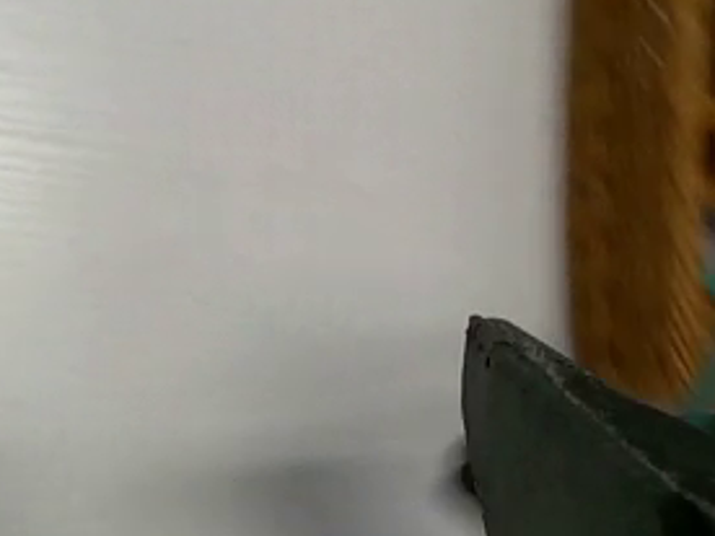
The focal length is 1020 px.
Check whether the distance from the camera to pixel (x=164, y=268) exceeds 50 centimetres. nope
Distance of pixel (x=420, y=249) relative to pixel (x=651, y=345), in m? That's roughly 0.102 metres.
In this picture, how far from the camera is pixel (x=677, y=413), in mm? Its depth is about 415 millimetres.
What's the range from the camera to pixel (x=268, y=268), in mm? Approximately 365 millimetres.
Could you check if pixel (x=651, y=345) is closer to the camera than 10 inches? nope
